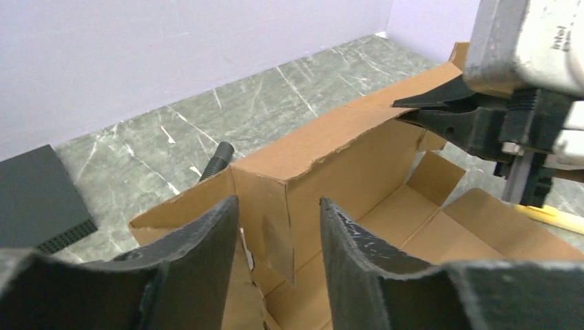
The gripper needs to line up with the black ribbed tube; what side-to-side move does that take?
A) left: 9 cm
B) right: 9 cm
A)
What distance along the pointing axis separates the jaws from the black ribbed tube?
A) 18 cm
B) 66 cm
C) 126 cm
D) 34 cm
A)
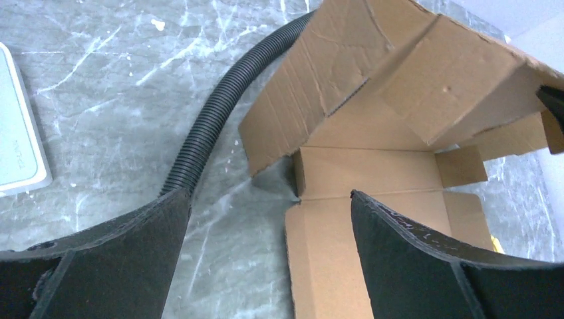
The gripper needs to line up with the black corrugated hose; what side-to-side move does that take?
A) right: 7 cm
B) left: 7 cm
B)
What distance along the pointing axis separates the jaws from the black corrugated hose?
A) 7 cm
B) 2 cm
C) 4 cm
A)
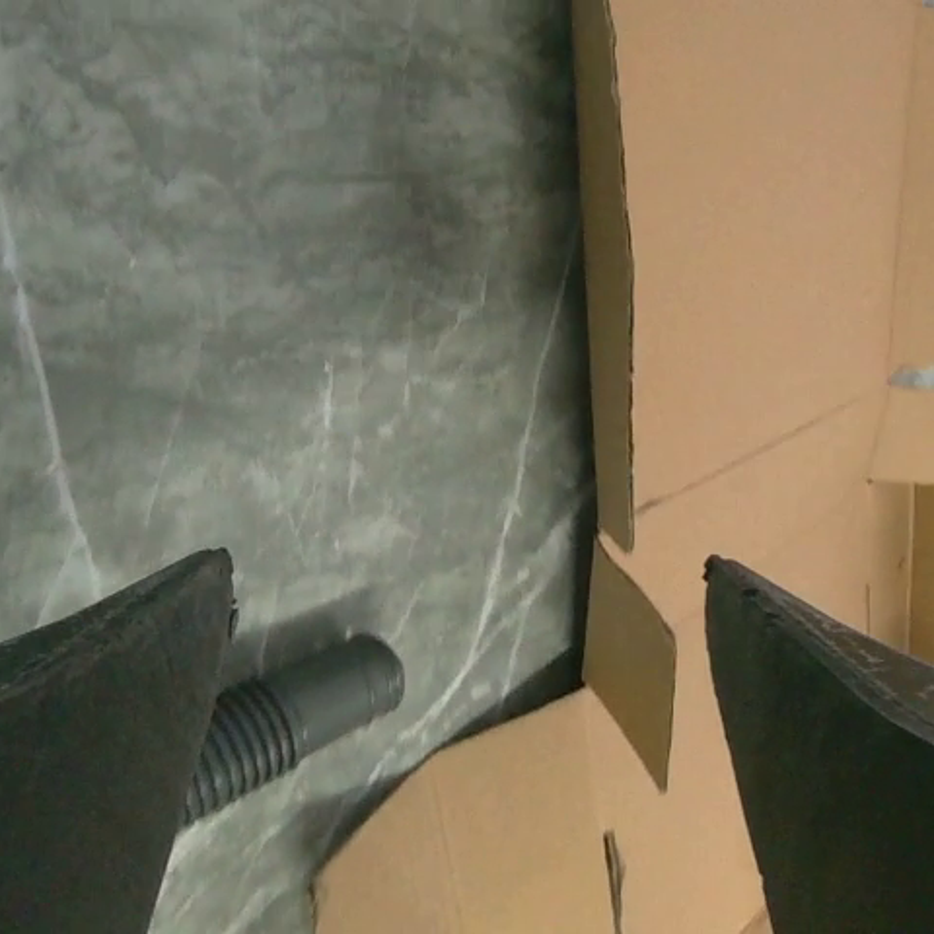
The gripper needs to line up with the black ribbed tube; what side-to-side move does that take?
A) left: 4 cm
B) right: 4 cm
A)
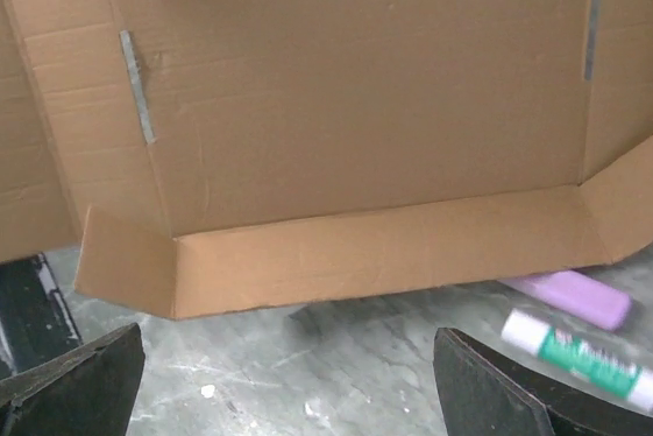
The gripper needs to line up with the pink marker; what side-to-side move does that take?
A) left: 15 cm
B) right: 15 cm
B)
